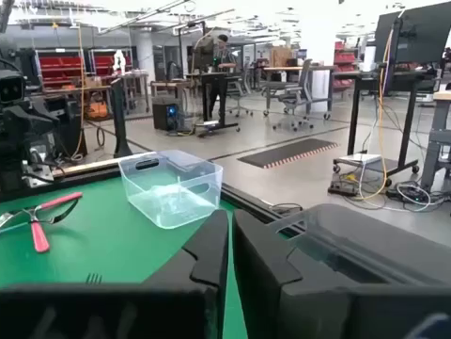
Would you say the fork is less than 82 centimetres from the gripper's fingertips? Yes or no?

yes

